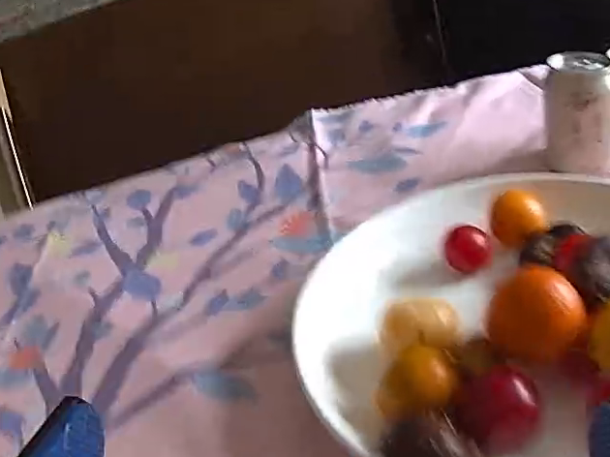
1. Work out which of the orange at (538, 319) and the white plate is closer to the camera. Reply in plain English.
The nearer to the camera, of the orange at (538, 319) and the white plate, is the orange.
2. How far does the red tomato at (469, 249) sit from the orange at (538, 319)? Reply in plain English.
As the crow flies, the orange at (538, 319) to the red tomato at (469, 249) is 115 mm.
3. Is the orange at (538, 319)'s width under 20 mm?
No.
